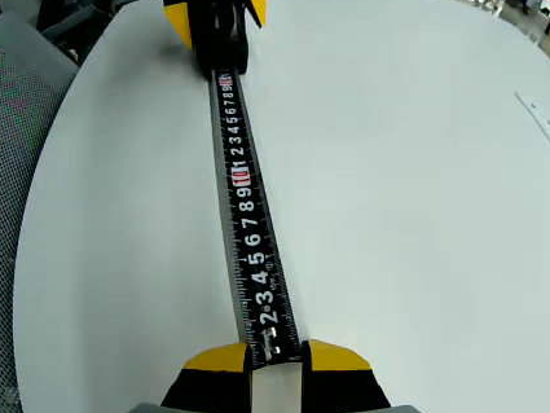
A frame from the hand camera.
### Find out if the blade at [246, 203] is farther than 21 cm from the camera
no

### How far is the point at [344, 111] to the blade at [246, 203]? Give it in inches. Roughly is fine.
around 4 in

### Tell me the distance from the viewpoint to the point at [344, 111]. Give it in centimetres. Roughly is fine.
around 20 cm

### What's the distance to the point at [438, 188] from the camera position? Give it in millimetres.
around 171 mm

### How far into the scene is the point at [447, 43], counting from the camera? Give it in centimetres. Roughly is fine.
around 28 cm

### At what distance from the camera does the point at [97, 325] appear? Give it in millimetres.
around 128 mm

